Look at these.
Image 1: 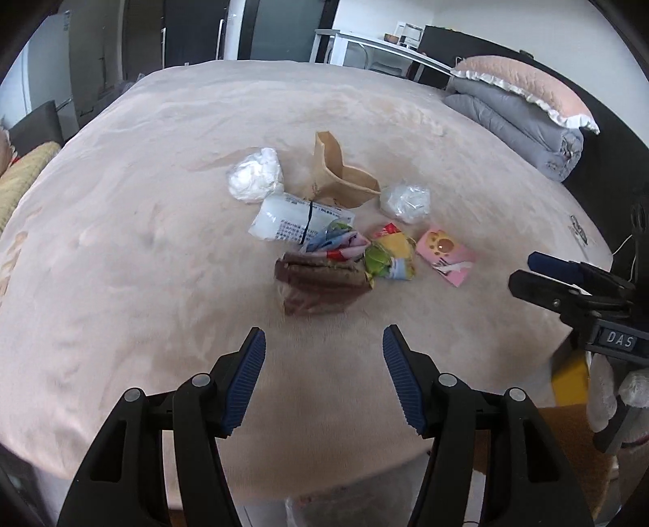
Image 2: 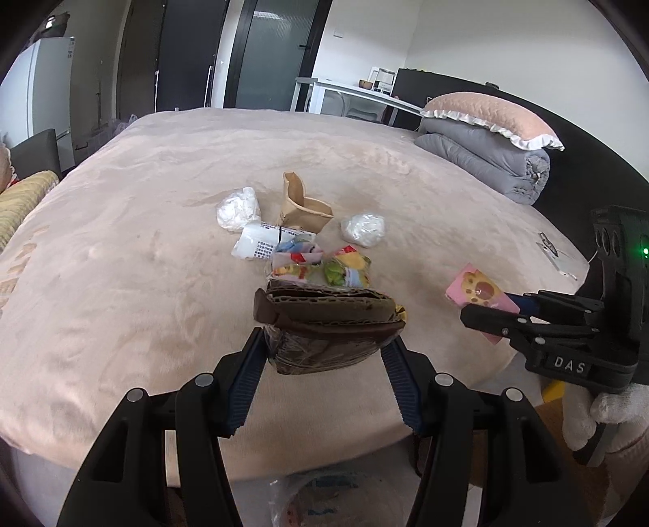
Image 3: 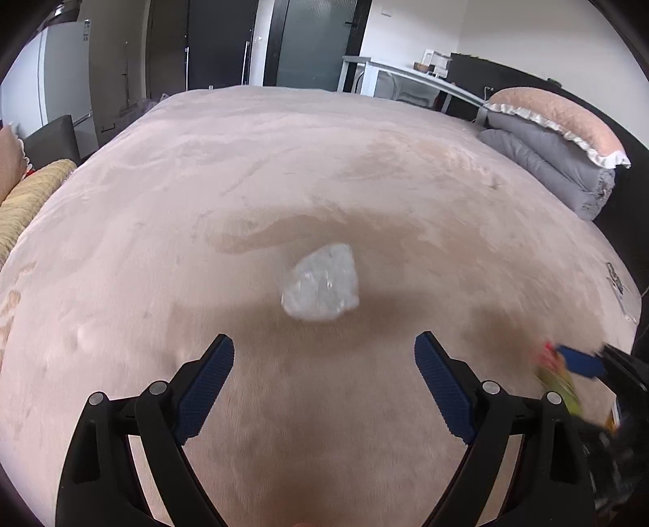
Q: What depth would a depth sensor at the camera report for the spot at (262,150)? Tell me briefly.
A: Around 36.2cm.
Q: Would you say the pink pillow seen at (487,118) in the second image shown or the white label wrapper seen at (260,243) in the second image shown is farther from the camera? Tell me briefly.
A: The pink pillow is more distant.
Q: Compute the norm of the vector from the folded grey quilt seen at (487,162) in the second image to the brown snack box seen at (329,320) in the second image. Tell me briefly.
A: About 117.6cm apart.
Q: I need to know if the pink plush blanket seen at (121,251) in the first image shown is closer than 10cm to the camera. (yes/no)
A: No.
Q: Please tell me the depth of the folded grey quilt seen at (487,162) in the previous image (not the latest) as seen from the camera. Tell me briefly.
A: Maybe 87.2cm.
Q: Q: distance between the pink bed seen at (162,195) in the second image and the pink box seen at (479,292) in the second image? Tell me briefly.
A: Roughly 43.7cm in a straight line.
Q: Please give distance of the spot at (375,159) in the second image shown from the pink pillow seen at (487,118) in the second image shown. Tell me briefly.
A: It comes to 66.8cm.
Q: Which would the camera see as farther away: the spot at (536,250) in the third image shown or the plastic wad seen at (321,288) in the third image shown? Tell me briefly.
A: The spot at (536,250) in the third image shown, by depth.
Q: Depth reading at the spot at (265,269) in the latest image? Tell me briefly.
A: Estimated at 20.6cm.
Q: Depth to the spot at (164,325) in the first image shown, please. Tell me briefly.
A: Maybe 15.0cm.
